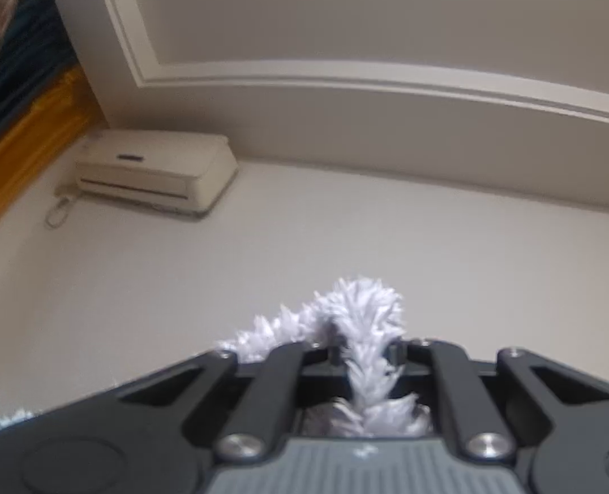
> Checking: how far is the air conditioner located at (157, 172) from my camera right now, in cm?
about 141 cm
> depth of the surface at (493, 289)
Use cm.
about 109 cm
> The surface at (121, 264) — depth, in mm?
about 1471 mm
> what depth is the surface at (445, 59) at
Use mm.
about 1081 mm
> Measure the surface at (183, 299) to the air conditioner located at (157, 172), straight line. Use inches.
about 18 in
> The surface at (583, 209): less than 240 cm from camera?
yes
